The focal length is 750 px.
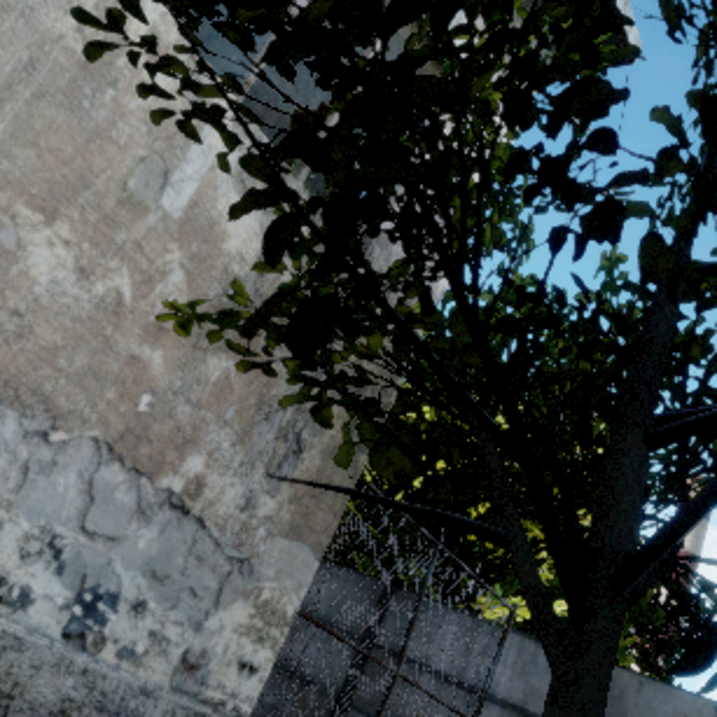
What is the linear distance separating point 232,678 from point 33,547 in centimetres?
234

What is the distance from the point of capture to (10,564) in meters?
4.52

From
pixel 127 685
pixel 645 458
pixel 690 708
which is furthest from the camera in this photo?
pixel 690 708

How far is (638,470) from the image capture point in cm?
383

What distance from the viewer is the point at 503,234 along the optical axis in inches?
221

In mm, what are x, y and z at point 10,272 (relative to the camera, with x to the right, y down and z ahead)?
(-2175, -536, 4371)

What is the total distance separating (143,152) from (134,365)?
1.49 metres

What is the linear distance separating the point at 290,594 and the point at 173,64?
4.90 metres

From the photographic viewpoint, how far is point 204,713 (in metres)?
5.94

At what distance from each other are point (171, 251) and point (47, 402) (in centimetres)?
143

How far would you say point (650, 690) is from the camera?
29.8ft

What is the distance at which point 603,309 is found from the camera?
6377 millimetres

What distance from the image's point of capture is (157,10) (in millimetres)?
5062

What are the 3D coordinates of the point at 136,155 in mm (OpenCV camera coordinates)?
(-1567, -1408, 5018)

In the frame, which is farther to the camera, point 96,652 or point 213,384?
point 213,384

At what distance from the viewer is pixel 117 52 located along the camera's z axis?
484 centimetres

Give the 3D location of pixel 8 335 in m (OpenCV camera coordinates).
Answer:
(-2.20, -0.15, 4.39)

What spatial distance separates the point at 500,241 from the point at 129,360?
2795mm

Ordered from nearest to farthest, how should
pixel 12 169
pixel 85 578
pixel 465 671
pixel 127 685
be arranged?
1. pixel 12 169
2. pixel 85 578
3. pixel 127 685
4. pixel 465 671

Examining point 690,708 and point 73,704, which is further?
point 690,708

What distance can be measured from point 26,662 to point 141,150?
3.54 metres

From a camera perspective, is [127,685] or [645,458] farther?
[127,685]

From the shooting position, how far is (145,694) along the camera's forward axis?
5454 millimetres
